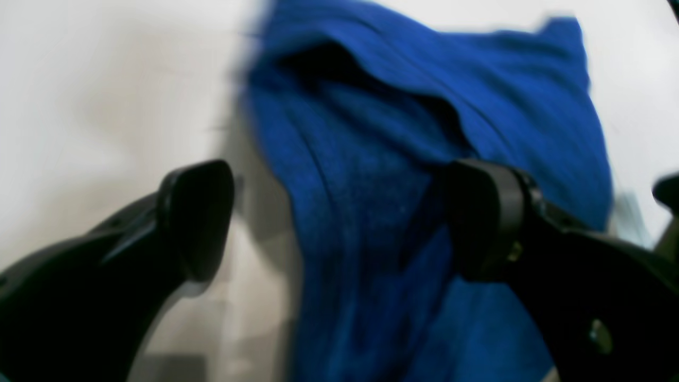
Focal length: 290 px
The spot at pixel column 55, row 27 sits 0.10 meters from the camera.
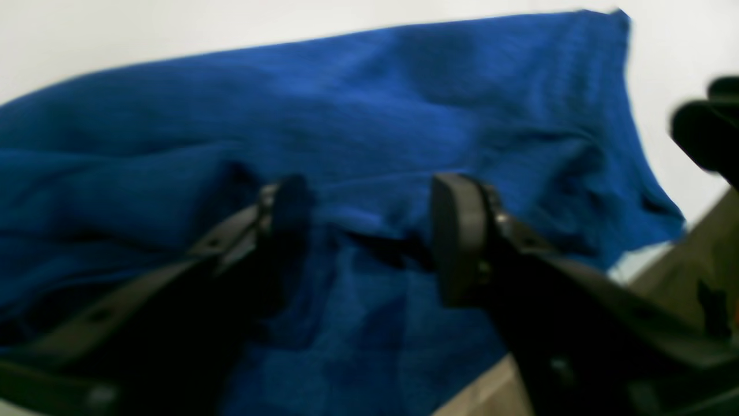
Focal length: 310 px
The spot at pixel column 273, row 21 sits 0.15 meters from the camera.
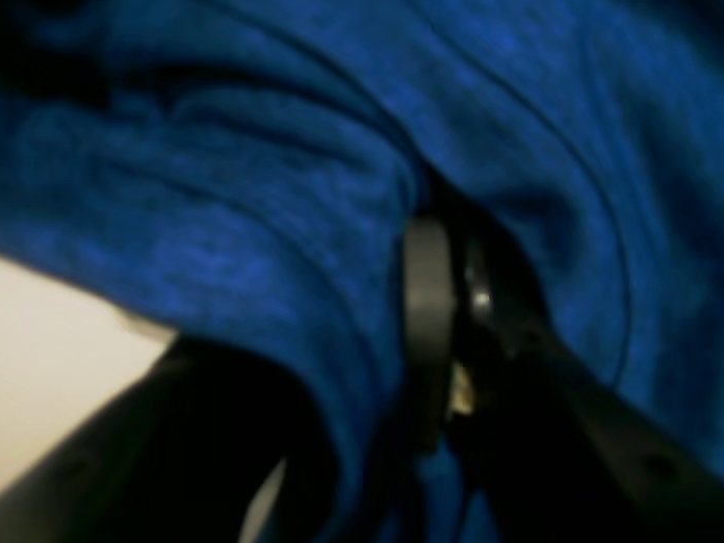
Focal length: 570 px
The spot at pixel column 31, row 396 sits 0.12 meters from the camera.
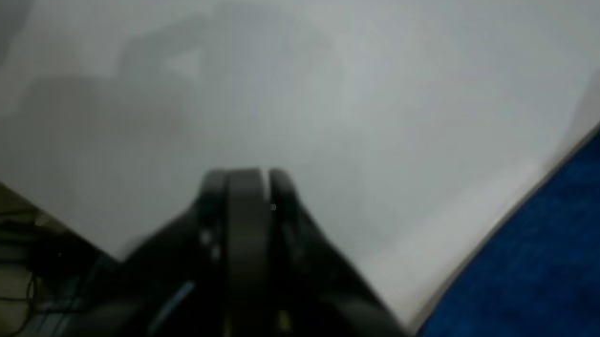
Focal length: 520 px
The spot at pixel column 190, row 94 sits 0.21 meters from the camera.
